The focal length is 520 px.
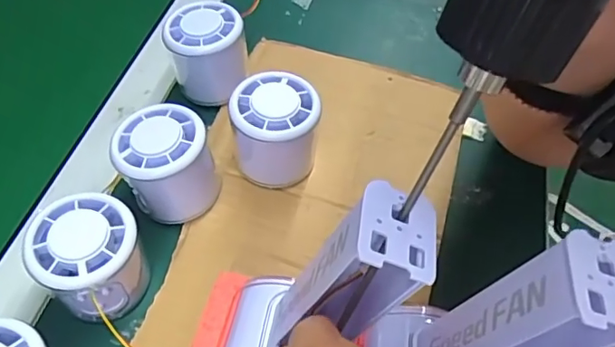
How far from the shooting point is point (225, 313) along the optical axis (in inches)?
10.23

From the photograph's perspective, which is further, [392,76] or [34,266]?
[392,76]

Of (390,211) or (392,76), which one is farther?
(392,76)

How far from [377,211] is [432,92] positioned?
272mm

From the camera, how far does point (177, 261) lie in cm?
32.3

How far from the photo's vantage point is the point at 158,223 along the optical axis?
337 millimetres

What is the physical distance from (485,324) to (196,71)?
0.284 m

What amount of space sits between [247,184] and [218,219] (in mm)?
33

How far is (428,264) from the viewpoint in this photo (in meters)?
0.159

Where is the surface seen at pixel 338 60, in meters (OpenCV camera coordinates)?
(0.025, -0.092, 0.428)

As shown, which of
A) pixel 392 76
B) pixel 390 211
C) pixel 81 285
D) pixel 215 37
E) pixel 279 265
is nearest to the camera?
pixel 390 211

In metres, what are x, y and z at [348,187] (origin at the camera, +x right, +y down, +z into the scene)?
(0.028, 0.010, 0.366)

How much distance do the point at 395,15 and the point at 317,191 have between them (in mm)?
210

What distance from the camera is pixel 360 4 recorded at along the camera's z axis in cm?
48.7

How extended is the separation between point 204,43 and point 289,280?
19.0 cm

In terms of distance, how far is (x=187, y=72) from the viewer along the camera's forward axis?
39.5cm

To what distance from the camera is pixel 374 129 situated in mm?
395

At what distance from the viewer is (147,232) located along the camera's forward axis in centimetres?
33.2

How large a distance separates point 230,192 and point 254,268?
59mm

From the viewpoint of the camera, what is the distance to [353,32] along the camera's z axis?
47.7 cm

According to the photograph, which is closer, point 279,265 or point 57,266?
point 57,266

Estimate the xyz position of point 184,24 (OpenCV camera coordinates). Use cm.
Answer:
(-8.7, -10.5, 36.8)

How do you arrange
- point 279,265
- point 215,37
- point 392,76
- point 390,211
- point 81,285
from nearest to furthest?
point 390,211
point 81,285
point 279,265
point 215,37
point 392,76
